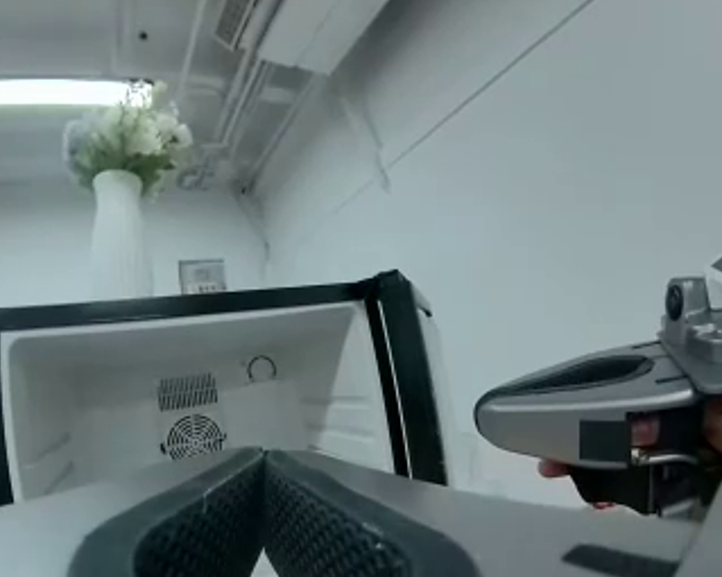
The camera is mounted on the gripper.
Euclidean distance the surface at (211, 191) to the surface at (422, 376) = 3.49 metres.
nearer to lens (the surface at (422, 376) / the surface at (30, 193)) = The surface at (422, 376).
the surface at (286, 93)/the surface at (238, 399) closer to camera = The surface at (238, 399).
spatial distance the surface at (168, 220) to the surface at (569, 182) = 3.11 metres.
depth of the surface at (569, 182) = 1.37 metres.
